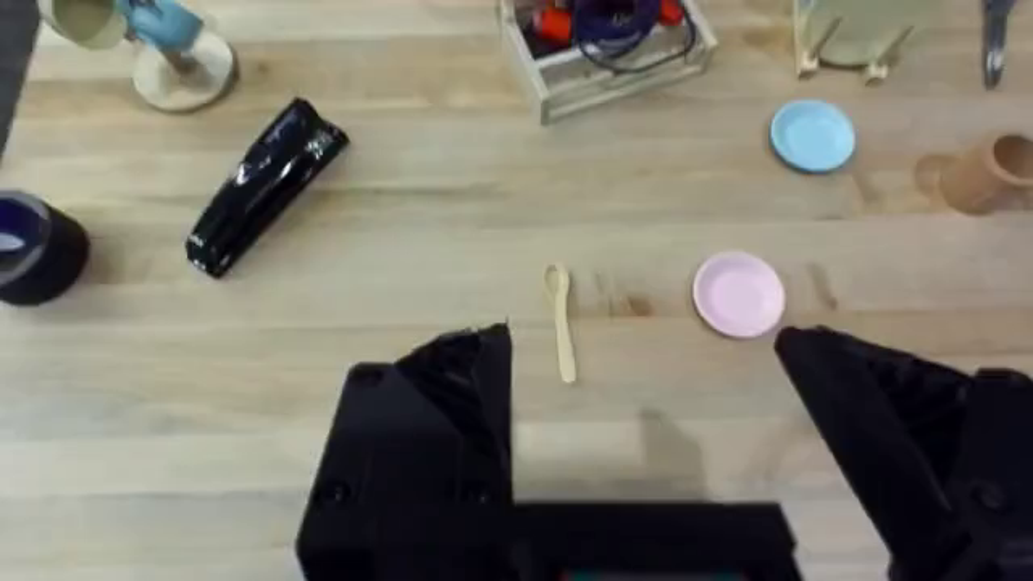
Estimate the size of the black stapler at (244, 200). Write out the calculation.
True size ≈ 17.2 cm
Edge pixels: (188, 259), (322, 120)
Size in the image = √((322 - 188)² + (259 - 120)²) = 193 px
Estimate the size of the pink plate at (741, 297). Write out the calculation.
True size ≈ 8.2 cm
Edge pixels: (691, 295), (785, 295)
Size in the image = 785 - 691 = 94 px
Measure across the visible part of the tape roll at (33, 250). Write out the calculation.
True size ≈ 9.0 cm
Edge pixels: (45, 202), (45, 302)
Size in the image = 302 - 202 = 100 px
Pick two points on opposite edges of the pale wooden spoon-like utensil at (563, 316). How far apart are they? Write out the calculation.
True size ≈ 10.9 cm
Edge pixels: (555, 263), (573, 381)
Size in the image = √((573 - 555)² + (381 - 263)²) = 119 px
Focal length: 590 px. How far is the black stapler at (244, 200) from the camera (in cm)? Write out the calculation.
Depth = focal length · true size / size in the image = 590 · 17.2 / 193 = 52.6 cm
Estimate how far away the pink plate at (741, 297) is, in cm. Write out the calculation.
Depth = focal length · true size / size in the image = 590 · 8.2 / 94 = 51.5 cm
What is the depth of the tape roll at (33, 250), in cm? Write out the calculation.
Depth = focal length · true size / size in the image = 590 · 9.0 / 100 = 53.1 cm
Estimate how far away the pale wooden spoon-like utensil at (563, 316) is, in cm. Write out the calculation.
Depth = focal length · true size / size in the image = 590 · 10.9 / 119 = 54.0 cm
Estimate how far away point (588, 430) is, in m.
0.49
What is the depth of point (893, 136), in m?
0.58
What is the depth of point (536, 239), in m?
0.55
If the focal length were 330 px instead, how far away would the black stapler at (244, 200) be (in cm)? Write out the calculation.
Depth = focal length · true size / size in the image = 330 · 17.2 / 193 = 29.4 cm
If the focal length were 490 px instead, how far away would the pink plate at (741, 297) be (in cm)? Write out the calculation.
Depth = focal length · true size / size in the image = 490 · 8.2 / 94 = 42.7 cm
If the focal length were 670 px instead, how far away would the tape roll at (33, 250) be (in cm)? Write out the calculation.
Depth = focal length · true size / size in the image = 670 · 9.0 / 100 = 60.3 cm
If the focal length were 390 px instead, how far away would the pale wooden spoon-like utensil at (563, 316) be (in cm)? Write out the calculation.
Depth = focal length · true size / size in the image = 390 · 10.9 / 119 = 35.7 cm
